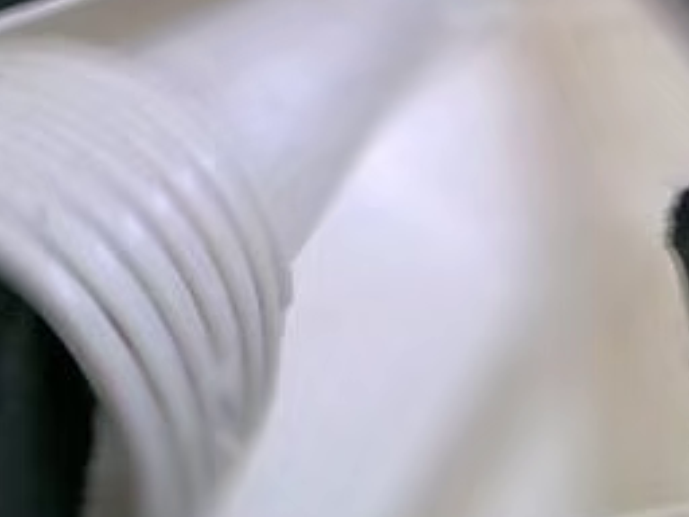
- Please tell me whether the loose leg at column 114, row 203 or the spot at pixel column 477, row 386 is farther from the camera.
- It would be the spot at pixel column 477, row 386.
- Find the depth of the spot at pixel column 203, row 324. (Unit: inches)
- Depth: 3.1in.
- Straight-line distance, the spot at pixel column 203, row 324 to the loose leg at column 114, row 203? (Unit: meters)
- About 0.011m.
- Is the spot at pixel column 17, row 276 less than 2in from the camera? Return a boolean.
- False
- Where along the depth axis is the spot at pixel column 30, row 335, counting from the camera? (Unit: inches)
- It's about 2.8in away.
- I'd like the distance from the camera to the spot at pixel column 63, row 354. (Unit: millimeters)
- The depth is 75mm.
